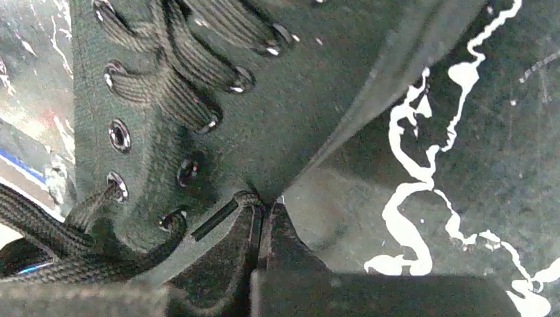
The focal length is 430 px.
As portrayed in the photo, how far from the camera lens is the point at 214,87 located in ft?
0.35

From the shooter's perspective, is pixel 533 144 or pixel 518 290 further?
pixel 518 290

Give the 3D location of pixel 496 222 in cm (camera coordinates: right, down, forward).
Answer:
(6.8, 2.0, 13.3)

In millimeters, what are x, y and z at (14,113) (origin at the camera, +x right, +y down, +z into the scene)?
(-187, -32, 307)

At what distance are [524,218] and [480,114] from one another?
0.04 m

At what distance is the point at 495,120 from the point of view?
0.368 ft

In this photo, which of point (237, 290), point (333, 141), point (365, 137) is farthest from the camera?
point (365, 137)

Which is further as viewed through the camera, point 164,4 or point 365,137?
point 365,137

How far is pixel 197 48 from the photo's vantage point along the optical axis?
0.322 feet

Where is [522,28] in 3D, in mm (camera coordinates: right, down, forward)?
(54, -29, 95)

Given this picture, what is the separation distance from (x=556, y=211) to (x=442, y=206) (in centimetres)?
3.3

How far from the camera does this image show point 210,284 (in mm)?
78

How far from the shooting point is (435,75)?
113 mm

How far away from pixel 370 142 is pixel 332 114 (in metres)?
0.04

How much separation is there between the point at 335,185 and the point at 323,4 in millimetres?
90

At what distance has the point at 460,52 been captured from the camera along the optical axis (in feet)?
0.35

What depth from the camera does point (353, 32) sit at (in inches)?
3.52

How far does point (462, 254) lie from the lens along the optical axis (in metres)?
0.15

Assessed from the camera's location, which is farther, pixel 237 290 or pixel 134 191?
pixel 134 191

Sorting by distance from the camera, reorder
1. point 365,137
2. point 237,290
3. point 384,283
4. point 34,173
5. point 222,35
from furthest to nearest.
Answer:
1. point 34,173
2. point 365,137
3. point 222,35
4. point 237,290
5. point 384,283

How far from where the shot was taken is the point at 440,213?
0.473 feet

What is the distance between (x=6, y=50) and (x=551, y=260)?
0.923 ft

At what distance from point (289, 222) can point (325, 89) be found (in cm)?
3.9
